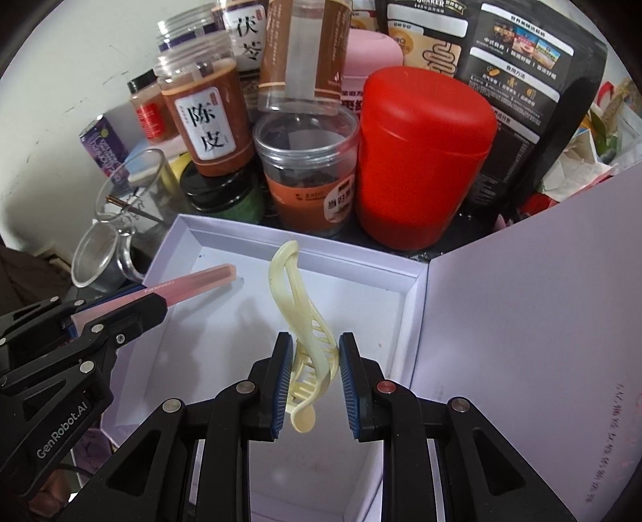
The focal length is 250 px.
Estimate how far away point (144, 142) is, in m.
0.275
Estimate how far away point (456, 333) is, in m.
0.120
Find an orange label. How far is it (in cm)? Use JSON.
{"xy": [315, 209], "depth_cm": 20.4}
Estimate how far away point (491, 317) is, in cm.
10.1
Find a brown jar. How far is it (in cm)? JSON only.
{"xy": [199, 82], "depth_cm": 11.1}
